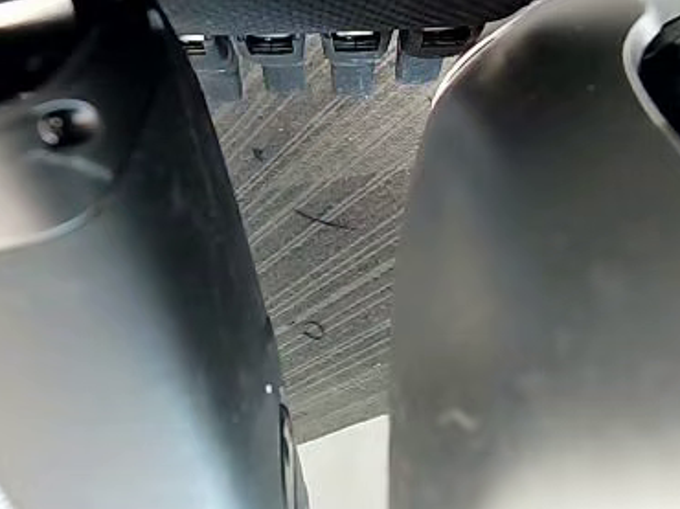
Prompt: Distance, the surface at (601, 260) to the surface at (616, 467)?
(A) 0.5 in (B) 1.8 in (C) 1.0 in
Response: (C)

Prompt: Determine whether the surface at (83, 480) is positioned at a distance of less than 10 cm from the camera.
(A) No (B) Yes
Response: (B)

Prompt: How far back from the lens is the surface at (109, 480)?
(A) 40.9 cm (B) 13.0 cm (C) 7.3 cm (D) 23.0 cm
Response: (C)

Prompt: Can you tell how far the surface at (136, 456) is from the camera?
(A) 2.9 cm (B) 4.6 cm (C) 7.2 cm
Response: (C)

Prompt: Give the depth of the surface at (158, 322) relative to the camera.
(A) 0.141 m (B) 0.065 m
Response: (B)

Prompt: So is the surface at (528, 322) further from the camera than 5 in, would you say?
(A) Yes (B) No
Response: (B)

